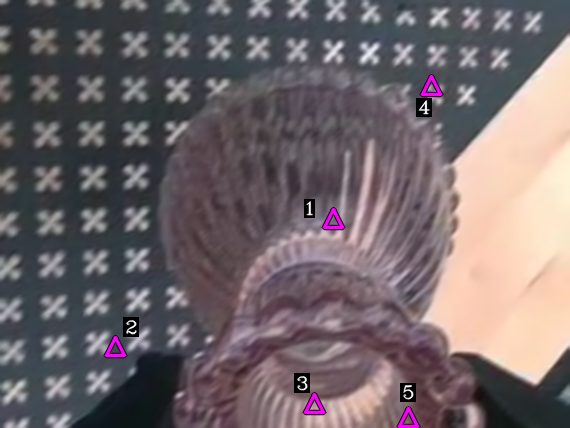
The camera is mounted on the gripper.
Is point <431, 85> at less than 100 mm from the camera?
No.
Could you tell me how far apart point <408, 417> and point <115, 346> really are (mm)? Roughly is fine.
122
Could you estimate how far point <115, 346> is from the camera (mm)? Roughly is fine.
202
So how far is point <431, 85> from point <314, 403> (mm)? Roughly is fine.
144
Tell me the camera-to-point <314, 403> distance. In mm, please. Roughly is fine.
105
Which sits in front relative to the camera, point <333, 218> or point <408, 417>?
point <408, 417>
